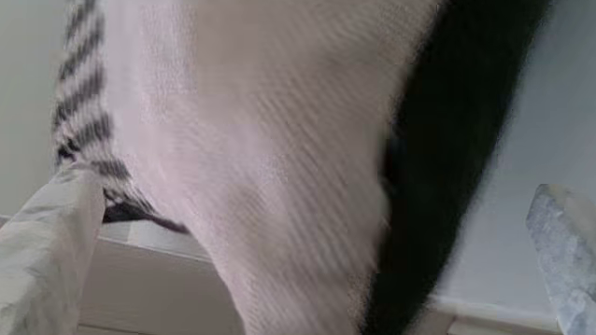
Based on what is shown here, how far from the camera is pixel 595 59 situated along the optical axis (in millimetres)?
741

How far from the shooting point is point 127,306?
59.8 cm

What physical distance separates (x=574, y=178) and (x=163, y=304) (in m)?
0.486

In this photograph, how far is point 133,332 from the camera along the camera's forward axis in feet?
1.960

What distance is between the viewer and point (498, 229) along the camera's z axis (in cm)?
78.1

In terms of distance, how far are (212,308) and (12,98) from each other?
0.963 feet

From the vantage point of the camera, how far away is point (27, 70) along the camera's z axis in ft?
1.797

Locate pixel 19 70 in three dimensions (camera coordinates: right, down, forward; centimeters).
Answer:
(-25.4, -8.9, 54.4)

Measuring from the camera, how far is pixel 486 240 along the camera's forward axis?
787 mm

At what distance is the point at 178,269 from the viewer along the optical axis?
62.9 centimetres

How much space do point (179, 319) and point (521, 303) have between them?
403 millimetres

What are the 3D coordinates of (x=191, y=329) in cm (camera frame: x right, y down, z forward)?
(-11.4, 17.5, 63.3)

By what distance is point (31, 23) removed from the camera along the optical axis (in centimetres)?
55.1

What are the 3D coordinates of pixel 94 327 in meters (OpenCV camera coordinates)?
(-0.202, 0.158, 0.577)

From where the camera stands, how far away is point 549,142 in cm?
75.8
